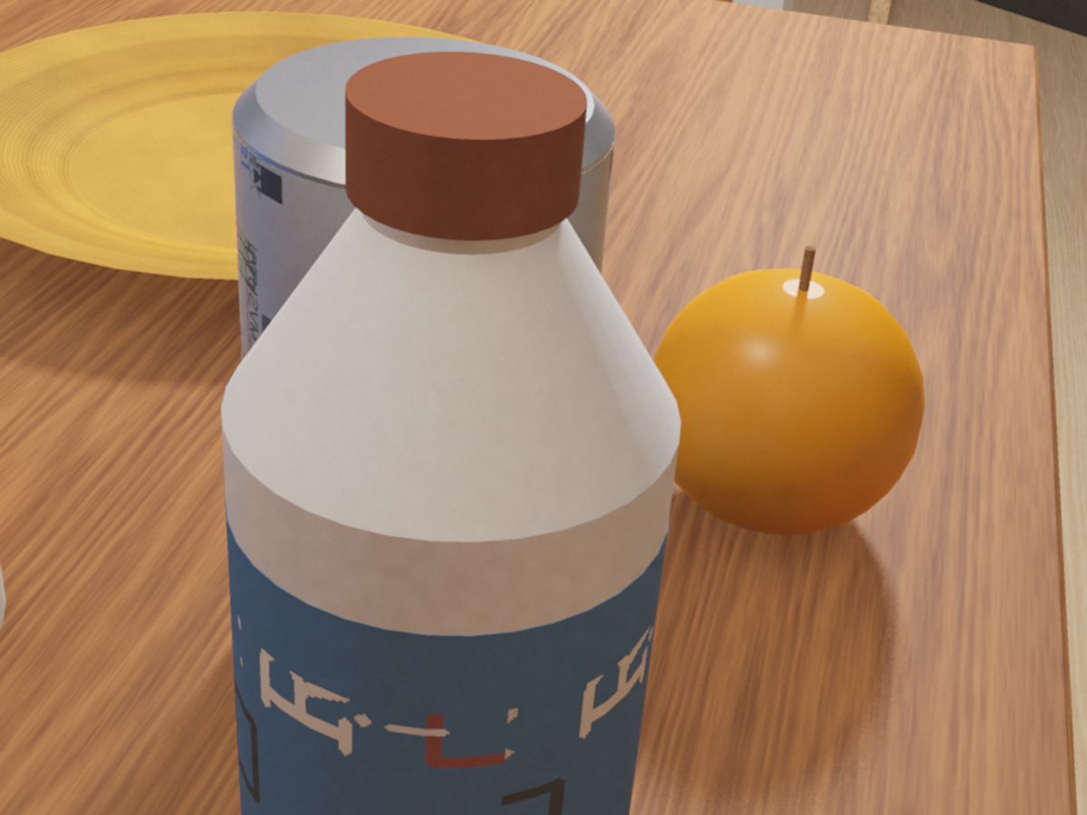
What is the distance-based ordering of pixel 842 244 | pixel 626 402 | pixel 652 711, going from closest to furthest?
pixel 626 402
pixel 652 711
pixel 842 244

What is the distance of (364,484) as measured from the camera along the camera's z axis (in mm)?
191

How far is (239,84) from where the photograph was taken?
584 mm

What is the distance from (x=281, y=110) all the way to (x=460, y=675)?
0.11 metres

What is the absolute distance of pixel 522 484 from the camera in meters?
0.19

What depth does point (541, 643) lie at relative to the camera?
0.20 metres

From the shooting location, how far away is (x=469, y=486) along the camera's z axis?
7.49 inches

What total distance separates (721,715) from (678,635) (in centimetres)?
2.6

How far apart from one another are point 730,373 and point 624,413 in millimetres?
143

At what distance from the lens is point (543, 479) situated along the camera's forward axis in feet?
0.63

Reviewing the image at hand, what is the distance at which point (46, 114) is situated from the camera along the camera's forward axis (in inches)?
21.16

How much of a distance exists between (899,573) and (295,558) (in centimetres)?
20.1

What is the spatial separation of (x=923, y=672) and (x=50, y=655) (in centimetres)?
18.4

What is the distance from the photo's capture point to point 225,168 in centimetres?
52.2

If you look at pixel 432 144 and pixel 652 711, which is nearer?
pixel 432 144

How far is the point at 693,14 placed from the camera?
0.71 m

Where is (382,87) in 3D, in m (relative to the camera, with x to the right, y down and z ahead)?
(-0.020, -0.040, 0.193)

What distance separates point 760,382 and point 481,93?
0.520 feet

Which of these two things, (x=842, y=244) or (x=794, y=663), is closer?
(x=794, y=663)

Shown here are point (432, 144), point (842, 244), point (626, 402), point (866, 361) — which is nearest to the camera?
point (432, 144)

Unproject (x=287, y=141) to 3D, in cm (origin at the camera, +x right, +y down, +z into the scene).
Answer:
(-4.1, -4.3, 24.9)

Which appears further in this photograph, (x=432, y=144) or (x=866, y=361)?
(x=866, y=361)

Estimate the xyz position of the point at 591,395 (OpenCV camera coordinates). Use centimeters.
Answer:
(0.6, -0.2, 19.8)
